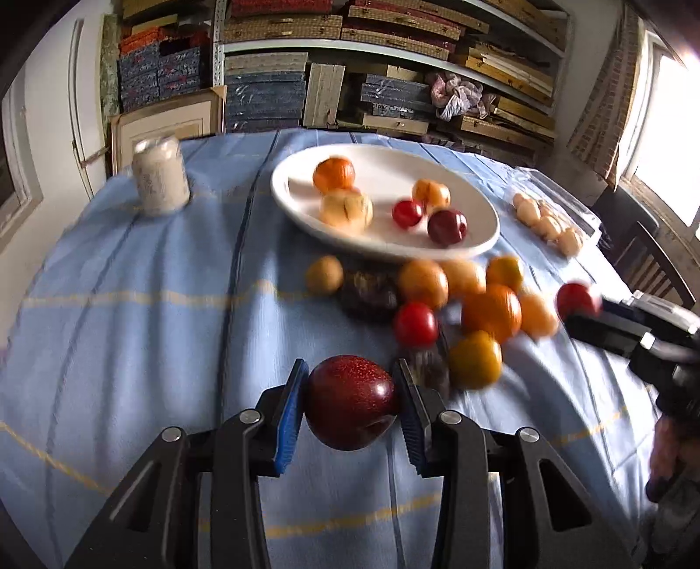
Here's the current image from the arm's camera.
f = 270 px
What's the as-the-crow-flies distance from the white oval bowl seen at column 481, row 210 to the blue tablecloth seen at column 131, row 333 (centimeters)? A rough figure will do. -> The distance is about 38 centimeters.
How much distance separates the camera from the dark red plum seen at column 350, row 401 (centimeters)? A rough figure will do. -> The depth is 9 centimeters.
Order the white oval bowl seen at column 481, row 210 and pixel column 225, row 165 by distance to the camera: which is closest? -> Going with the white oval bowl seen at column 481, row 210.
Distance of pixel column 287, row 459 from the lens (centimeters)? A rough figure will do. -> Close to 7 centimeters.
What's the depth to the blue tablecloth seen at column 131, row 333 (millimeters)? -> 157 millimeters or so.
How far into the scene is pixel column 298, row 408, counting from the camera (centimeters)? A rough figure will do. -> Maybe 10 centimeters.
